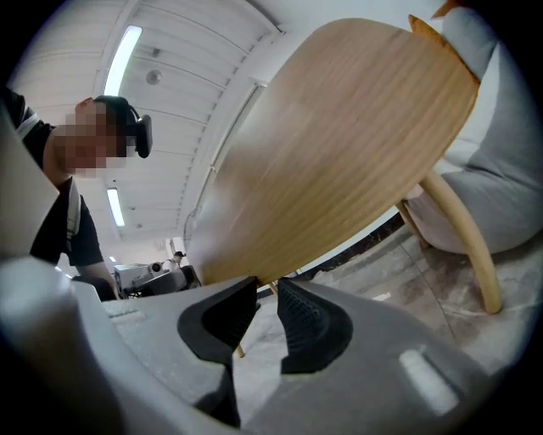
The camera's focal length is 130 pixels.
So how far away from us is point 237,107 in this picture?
around 169.1cm
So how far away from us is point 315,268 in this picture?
around 108.5cm
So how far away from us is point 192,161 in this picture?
around 233.8cm
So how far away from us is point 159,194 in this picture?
around 239.9cm
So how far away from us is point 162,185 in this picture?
around 228.2cm
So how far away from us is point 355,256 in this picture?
around 86.6cm
